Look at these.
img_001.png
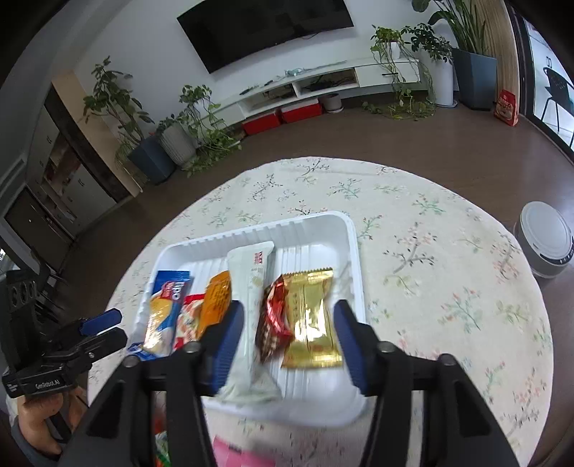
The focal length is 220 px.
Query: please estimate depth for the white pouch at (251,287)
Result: 7.5 in
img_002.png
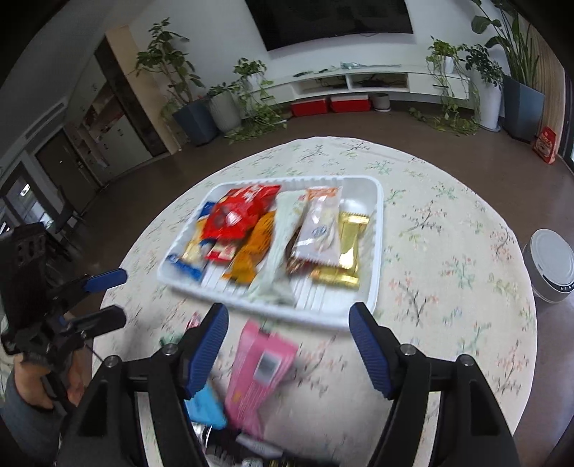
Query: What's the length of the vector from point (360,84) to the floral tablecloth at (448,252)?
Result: 74.6 in
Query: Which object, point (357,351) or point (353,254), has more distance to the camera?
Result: point (353,254)
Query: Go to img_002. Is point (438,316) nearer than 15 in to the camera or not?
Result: yes
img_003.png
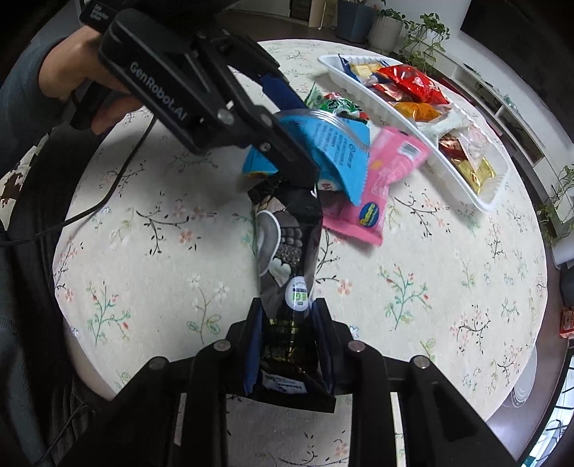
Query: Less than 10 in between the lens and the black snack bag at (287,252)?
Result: yes
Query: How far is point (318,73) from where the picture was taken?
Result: 9.6 in
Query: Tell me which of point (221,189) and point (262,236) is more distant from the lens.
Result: point (221,189)
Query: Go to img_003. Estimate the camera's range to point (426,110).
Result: 7.9 in
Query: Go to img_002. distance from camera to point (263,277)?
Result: 8.2 in
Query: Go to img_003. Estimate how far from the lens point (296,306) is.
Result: 4.2 in
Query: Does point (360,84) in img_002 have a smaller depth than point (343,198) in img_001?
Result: no
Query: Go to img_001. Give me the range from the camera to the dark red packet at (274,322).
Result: 6.8 in
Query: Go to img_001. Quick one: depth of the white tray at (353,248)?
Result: 7.4 in
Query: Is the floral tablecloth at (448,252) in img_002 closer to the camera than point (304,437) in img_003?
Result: no
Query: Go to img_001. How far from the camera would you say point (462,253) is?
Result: 6.6 in
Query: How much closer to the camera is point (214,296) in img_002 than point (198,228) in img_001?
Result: 5.6 in
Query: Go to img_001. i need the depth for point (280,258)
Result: 9.8 in
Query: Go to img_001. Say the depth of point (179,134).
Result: 66.8 in
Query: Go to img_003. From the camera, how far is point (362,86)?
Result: 7.1 in
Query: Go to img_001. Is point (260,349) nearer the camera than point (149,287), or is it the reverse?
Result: point (260,349)
